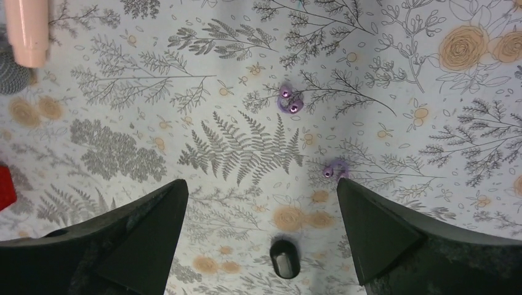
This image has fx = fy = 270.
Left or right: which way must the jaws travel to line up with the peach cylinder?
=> left
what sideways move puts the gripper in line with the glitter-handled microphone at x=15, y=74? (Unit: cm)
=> left: 26.1
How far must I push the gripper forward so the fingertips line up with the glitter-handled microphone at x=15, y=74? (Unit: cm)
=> 15.8
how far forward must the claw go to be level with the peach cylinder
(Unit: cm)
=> 17.0
